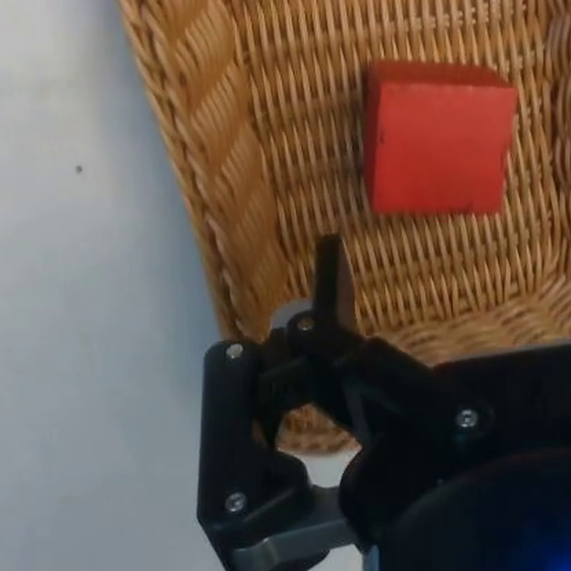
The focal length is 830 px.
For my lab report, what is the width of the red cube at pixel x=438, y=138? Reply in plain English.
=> The real width of the red cube at pixel x=438, y=138 is roughly 0.057 m.
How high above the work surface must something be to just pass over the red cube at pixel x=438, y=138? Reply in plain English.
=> The top of the red cube at pixel x=438, y=138 is 0.058 m above the work surface.
